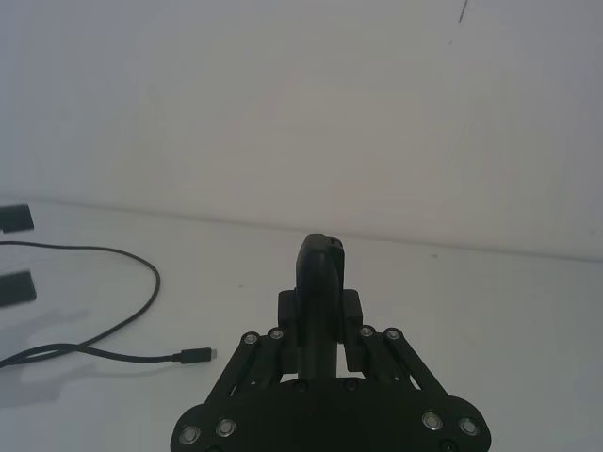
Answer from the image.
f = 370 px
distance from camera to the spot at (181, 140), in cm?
54.6 centimeters from the camera.
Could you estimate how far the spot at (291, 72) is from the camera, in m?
About 0.487 meters from the camera.
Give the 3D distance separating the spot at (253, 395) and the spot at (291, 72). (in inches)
It comes to 17.9 inches.
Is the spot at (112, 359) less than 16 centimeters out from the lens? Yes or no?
no
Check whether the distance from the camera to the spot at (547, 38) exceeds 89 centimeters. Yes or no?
no
